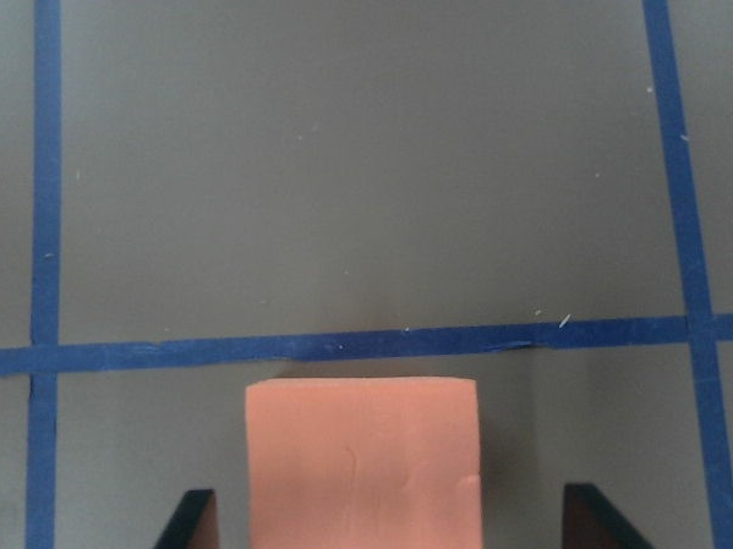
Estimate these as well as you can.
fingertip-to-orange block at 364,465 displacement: left 1 cm, up 2 cm, back 2 cm
